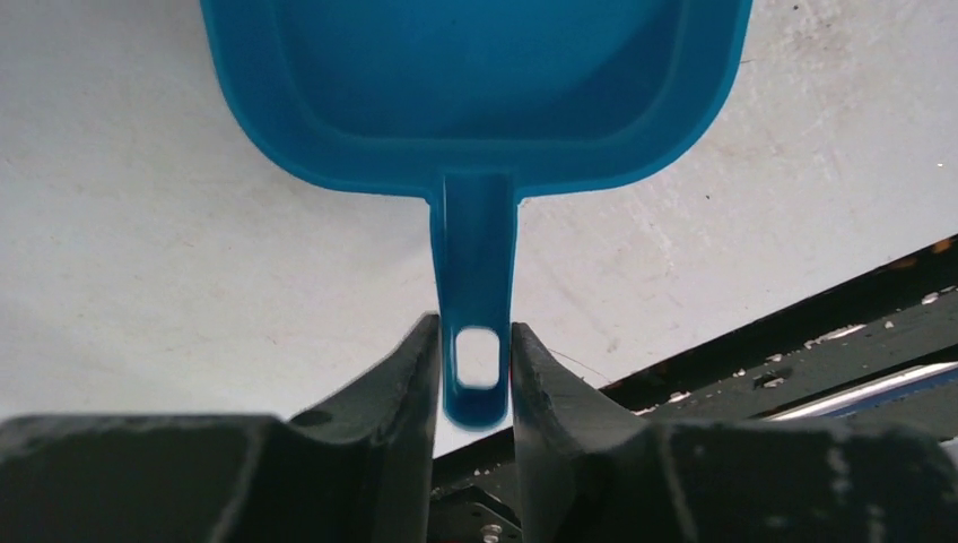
To grasp the dustpan handle, what opening width is needed?
0.019m
